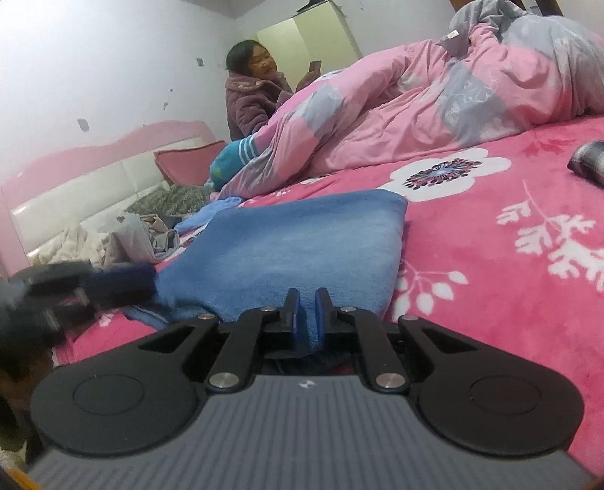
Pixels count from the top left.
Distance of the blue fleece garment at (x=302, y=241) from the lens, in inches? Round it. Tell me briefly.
Roughly 9 in from the viewpoint.
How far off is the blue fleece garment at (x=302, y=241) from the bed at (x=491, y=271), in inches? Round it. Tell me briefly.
About 6 in.
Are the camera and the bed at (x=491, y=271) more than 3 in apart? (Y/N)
Y
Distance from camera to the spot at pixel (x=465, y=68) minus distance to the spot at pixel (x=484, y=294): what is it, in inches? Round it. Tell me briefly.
15 in more distance.
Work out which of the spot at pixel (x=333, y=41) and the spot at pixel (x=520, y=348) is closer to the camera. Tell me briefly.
Should be the spot at pixel (x=520, y=348).
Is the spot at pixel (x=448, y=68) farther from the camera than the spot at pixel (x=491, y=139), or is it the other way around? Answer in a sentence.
It would be the spot at pixel (x=448, y=68).
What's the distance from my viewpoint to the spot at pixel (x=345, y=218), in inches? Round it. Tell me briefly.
Looks like 10 in.
